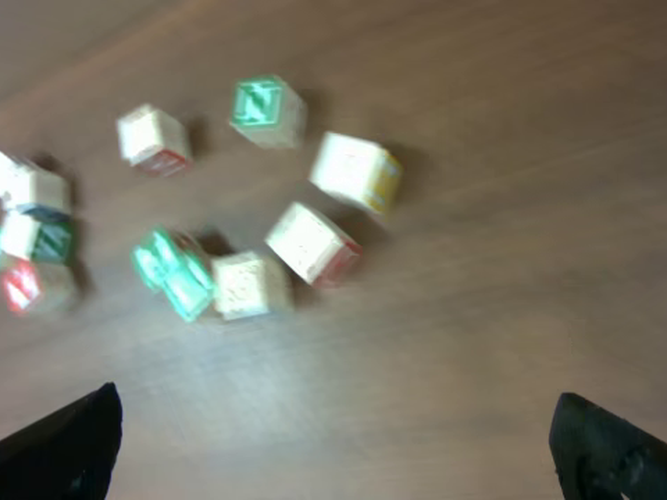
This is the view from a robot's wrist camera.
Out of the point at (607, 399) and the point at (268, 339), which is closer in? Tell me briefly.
The point at (607, 399) is closer.
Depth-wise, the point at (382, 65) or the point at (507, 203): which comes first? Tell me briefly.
The point at (507, 203) is nearer the lens.
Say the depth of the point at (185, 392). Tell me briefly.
About 0.284 m from the camera.
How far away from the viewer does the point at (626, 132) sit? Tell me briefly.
Around 0.212 m.
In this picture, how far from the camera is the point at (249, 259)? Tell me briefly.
Around 0.247 m.
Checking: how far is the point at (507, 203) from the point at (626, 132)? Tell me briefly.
Around 0.062 m, point to point.
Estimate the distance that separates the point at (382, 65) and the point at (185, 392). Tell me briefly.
They're about 0.235 m apart.
